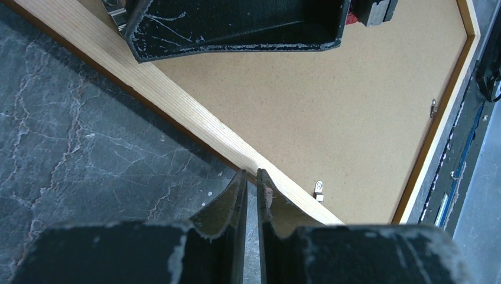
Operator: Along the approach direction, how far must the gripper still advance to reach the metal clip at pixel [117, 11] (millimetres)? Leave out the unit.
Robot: 33
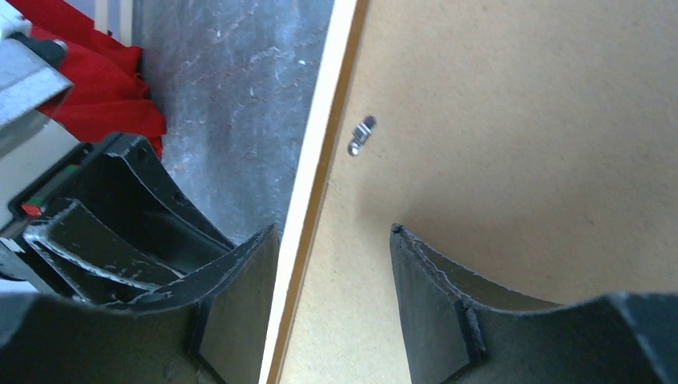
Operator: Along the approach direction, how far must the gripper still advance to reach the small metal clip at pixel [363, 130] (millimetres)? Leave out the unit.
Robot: 49
